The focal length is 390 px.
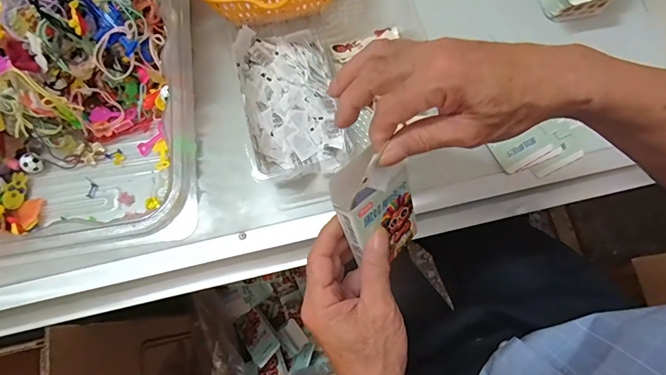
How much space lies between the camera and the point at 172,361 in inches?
26.98

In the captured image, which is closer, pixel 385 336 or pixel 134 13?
pixel 385 336

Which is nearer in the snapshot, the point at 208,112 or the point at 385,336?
the point at 385,336

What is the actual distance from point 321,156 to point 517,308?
31.8cm

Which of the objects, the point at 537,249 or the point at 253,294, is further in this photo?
the point at 253,294

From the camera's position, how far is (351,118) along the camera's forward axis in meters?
0.301

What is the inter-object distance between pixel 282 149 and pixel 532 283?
0.360m

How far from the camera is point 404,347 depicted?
0.305 meters

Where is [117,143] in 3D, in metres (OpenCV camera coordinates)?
(-0.253, -0.052, 0.462)

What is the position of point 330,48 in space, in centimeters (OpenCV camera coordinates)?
(-0.3, -17.1, 48.5)

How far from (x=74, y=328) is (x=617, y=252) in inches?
48.57

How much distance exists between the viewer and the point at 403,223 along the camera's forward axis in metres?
0.354

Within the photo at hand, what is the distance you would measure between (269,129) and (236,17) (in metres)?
0.148

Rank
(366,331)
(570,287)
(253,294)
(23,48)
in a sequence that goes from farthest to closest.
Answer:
(253,294), (570,287), (23,48), (366,331)

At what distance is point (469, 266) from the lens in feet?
1.787

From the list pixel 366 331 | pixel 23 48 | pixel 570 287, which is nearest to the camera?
pixel 366 331

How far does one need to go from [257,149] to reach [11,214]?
0.919 ft

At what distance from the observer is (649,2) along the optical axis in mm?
497

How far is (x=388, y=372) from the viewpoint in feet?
0.964

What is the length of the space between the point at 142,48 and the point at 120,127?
94 mm

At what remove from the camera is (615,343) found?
28.2 centimetres

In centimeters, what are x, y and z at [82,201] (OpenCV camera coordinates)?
(-28.3, 1.6, 44.7)

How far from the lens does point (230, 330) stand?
2.741ft
